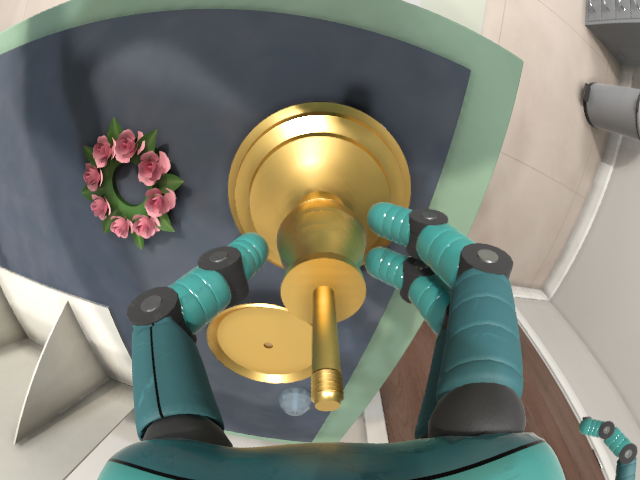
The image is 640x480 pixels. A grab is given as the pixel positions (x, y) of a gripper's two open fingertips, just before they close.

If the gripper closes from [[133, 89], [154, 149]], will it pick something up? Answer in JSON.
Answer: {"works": false, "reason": "finger_hits_object"}

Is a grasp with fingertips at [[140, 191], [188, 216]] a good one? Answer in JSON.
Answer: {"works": true}

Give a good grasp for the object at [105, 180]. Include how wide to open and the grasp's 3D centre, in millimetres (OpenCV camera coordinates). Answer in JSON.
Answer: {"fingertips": [[103, 118], [124, 174]], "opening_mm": 51, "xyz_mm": [-165, -74, 165]}

